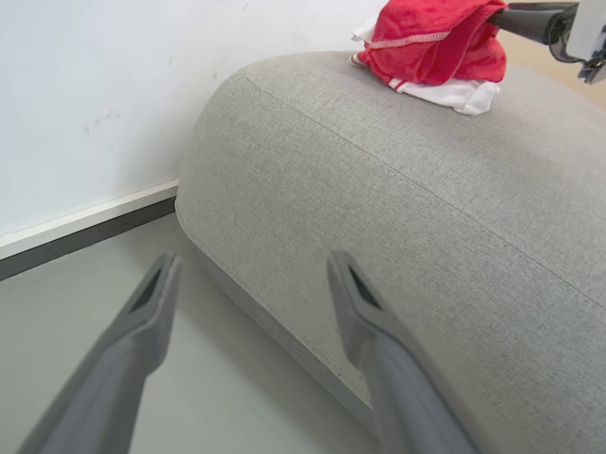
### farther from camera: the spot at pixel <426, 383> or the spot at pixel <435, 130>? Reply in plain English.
The spot at pixel <435, 130>.

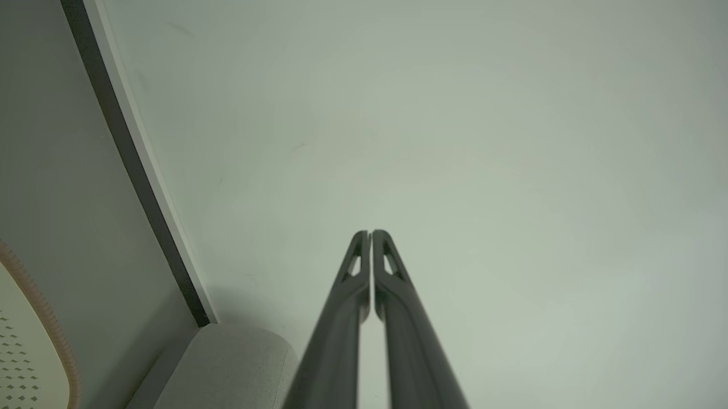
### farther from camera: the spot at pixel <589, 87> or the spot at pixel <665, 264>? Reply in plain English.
The spot at pixel <665, 264>.

